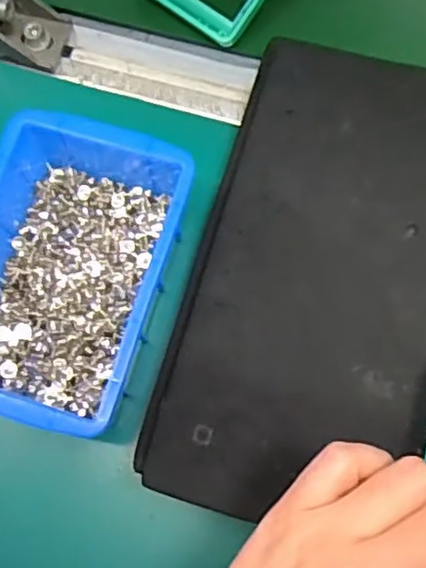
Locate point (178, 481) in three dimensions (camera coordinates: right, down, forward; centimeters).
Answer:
(-1.6, 9.2, 29.8)

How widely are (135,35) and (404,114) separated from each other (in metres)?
0.173

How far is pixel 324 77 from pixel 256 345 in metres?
0.150

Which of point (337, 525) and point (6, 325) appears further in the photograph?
point (6, 325)

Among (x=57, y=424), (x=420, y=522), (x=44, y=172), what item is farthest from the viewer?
(x=44, y=172)

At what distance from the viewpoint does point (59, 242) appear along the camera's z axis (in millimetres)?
355

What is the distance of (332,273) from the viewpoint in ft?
1.076

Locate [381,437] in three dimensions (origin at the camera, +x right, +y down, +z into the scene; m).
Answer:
(0.079, 0.071, 0.302)

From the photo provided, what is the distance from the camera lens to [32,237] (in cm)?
35.4

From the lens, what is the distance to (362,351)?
1.040 ft

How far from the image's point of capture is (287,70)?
36.0 centimetres

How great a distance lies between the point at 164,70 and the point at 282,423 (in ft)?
0.726

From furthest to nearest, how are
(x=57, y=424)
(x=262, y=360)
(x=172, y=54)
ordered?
(x=172, y=54), (x=262, y=360), (x=57, y=424)

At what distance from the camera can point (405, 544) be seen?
0.209 m

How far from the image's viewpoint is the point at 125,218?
0.355 metres

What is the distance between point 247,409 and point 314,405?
0.032 m

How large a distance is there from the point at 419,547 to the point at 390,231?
170 millimetres

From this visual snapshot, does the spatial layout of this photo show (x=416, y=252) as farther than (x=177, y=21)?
No

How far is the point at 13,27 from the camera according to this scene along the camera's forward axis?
400 millimetres

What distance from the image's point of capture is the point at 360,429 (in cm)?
30.4

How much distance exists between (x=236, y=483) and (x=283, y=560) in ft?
0.239

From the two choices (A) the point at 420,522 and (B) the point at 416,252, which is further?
(B) the point at 416,252

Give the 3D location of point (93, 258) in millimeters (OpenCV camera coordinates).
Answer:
(-65, -14, 353)
